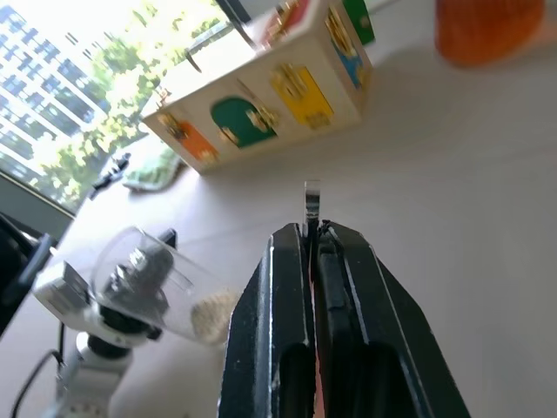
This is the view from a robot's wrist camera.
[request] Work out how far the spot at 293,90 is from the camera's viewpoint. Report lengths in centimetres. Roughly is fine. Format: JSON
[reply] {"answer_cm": 38}
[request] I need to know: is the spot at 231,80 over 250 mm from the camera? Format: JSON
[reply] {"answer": true}
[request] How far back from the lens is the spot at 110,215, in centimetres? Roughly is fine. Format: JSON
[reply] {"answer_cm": 70}
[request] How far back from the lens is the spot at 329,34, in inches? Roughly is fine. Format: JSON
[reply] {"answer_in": 14}
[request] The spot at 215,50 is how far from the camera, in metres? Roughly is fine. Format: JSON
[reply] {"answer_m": 0.44}
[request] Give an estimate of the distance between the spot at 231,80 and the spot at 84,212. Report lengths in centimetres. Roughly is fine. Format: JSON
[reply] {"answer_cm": 55}
